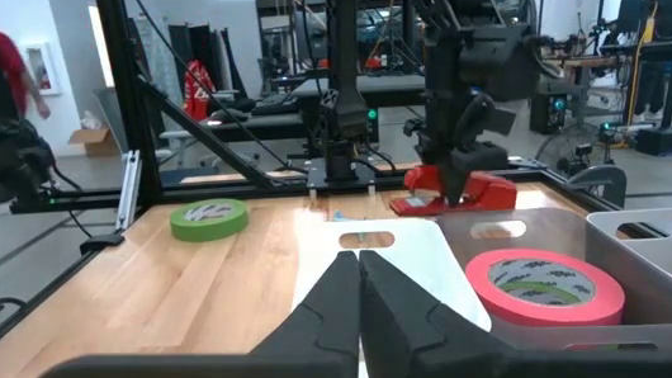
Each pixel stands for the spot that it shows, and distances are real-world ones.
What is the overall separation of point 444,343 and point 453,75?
1.502 feet

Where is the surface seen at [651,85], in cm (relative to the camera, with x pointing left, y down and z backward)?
(-277.3, -90.9, -371.5)

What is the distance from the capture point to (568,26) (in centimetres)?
422.8

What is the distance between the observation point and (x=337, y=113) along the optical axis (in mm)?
700

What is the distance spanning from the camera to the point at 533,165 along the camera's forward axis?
0.798 meters

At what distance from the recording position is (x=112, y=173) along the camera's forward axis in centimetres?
346.0

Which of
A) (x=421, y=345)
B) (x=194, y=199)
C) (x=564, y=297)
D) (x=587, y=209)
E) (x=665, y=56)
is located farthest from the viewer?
(x=665, y=56)

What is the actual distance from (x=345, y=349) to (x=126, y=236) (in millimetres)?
657

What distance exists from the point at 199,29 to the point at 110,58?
4.122 meters

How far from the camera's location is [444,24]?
455 mm

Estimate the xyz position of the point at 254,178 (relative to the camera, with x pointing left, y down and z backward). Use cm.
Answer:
(15.3, -2.0, -76.5)

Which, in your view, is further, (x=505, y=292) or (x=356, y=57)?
(x=356, y=57)

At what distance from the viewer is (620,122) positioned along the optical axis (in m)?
3.777

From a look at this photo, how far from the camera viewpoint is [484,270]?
14.67 inches

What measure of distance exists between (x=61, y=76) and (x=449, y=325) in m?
5.256

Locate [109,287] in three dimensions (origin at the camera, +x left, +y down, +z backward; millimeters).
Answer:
(275, 119, -484)

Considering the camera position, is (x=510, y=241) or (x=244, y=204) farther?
(x=244, y=204)

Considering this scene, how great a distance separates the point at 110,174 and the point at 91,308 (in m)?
3.419

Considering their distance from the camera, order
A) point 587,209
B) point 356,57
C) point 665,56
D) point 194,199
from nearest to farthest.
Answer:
point 587,209 → point 356,57 → point 194,199 → point 665,56

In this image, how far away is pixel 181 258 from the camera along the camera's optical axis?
1.799ft

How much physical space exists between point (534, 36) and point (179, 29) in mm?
4602

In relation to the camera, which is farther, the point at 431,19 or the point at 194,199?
the point at 194,199

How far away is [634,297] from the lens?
0.330 m
